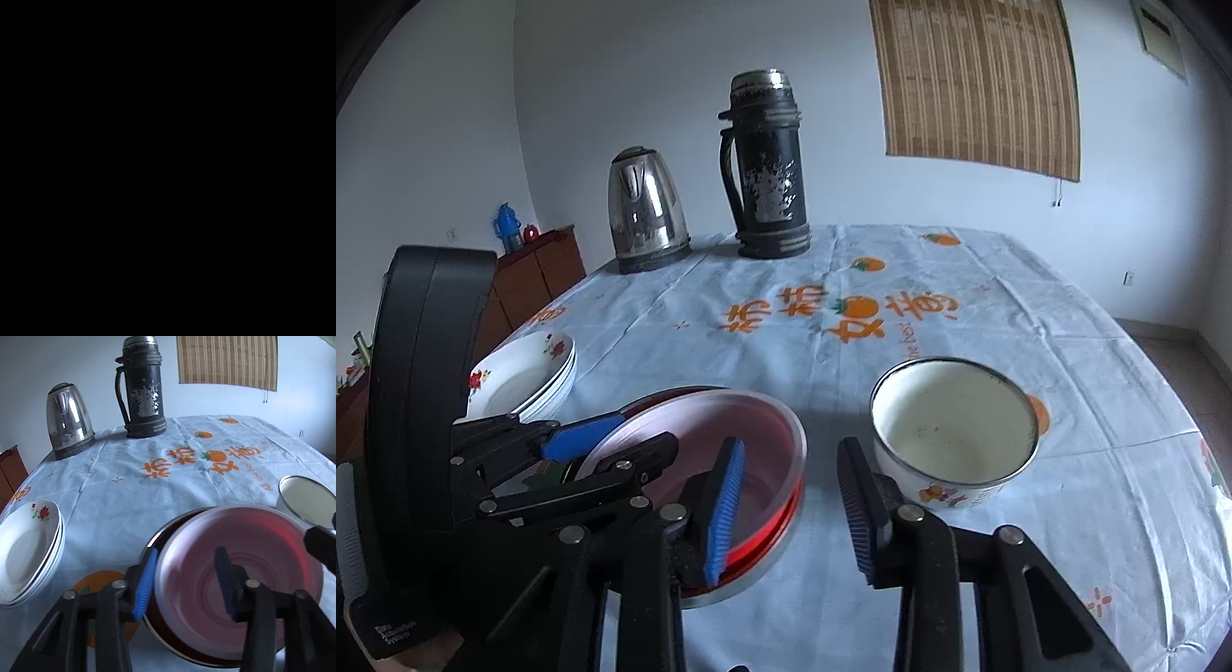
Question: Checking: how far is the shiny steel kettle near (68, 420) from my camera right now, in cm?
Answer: 42.2 cm

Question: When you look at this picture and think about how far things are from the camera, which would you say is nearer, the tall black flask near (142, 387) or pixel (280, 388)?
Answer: The tall black flask near (142, 387)

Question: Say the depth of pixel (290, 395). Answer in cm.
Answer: 141.6 cm

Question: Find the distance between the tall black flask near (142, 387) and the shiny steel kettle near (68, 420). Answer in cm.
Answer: 24.8 cm

